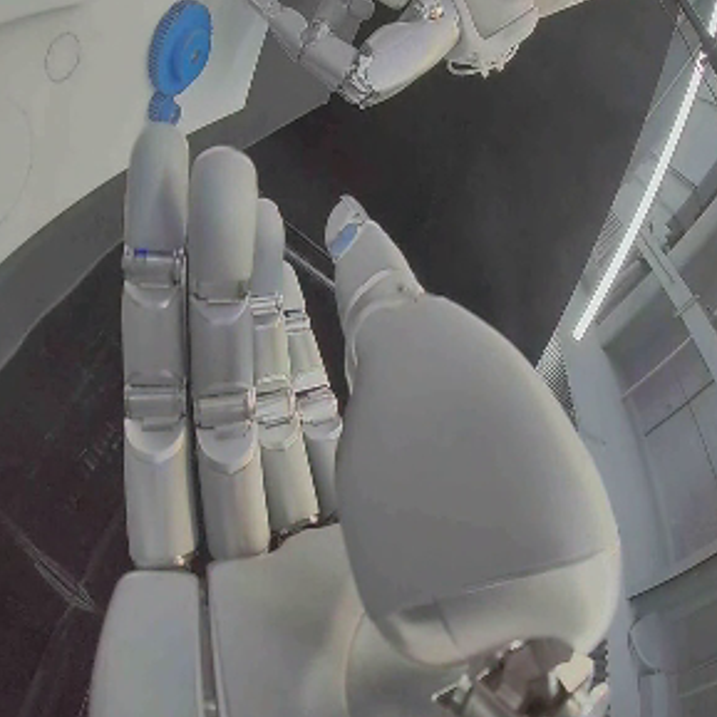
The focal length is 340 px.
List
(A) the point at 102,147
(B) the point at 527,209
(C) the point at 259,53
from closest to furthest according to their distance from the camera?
(A) the point at 102,147 < (C) the point at 259,53 < (B) the point at 527,209

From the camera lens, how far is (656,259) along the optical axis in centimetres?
184.4

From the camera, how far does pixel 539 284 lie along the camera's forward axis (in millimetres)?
1013

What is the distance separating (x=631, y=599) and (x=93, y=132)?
1.897 m

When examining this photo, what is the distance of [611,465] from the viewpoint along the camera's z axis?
4.875 feet

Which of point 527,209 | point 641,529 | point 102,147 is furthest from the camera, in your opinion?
point 641,529

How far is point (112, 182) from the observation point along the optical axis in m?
0.210

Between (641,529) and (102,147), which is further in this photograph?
(641,529)

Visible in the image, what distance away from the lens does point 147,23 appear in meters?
0.150

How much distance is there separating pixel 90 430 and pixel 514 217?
1204mm

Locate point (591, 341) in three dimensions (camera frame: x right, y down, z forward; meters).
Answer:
(1.849, -0.079, 2.271)

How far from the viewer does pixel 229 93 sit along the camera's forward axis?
12.11 inches

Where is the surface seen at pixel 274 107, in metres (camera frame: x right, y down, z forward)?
(-0.135, -0.306, 0.450)

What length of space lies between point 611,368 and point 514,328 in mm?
1858

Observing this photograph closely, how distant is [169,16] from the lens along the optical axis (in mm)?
160

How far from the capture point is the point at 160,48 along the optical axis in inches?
6.58

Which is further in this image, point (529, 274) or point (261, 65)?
point (529, 274)

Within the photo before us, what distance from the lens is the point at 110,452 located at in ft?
2.002

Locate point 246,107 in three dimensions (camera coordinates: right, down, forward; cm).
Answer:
(-14.7, -25.3, 36.8)

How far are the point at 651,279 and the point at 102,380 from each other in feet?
10.761

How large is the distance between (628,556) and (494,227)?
1.416 meters

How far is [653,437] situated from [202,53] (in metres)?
2.751

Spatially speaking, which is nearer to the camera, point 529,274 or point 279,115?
point 279,115
